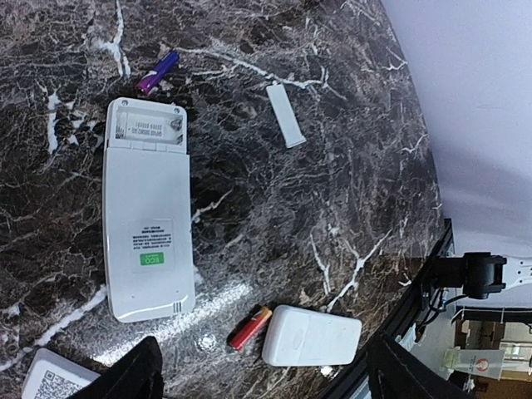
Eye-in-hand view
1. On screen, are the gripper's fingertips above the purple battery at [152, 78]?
no
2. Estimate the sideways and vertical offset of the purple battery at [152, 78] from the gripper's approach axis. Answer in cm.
7.6 left, 9.2 up
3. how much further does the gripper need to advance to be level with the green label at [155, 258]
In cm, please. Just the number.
6.8
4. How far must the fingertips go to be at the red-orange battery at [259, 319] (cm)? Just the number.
12.7
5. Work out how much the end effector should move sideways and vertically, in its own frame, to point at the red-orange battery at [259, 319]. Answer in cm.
0.2 left, 8.5 down
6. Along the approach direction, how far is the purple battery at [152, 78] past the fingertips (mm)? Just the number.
129
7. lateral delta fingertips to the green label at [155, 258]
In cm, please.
6.4 left
